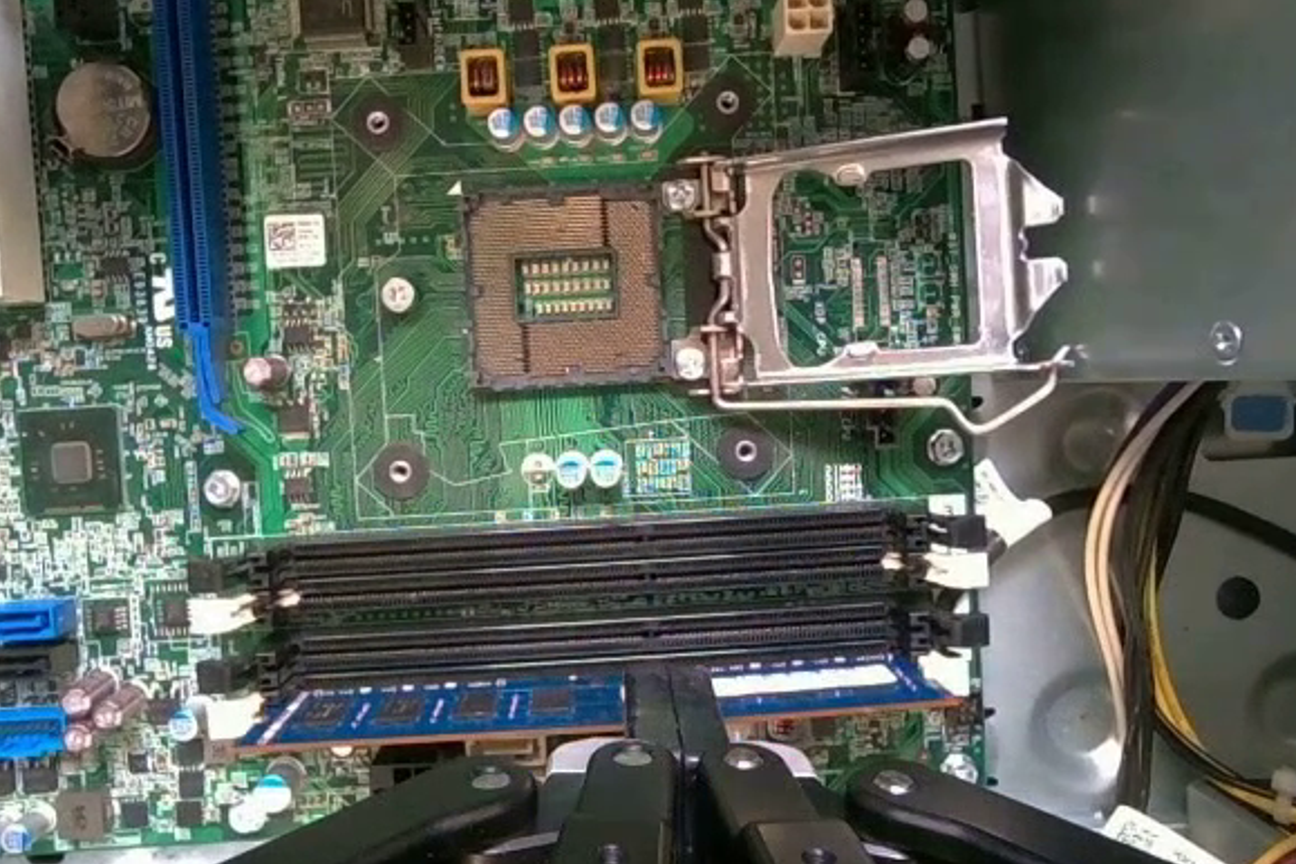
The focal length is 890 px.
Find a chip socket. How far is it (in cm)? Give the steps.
Location: (567, 305)
Edge pixels: (470, 294), (660, 283)
Span in the image = sqrt((660 - 470)^2 + (294 - 283)^2) = 190 px
Real span ≈ 4.1 cm
Distance from the camera = focal length * real span / span in the image = 890 * 4.1 / 190 = 19.2 cm
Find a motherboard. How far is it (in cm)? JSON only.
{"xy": [323, 444], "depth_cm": 19.2}
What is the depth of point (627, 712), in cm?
14.3
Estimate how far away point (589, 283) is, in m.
0.190
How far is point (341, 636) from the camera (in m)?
0.189
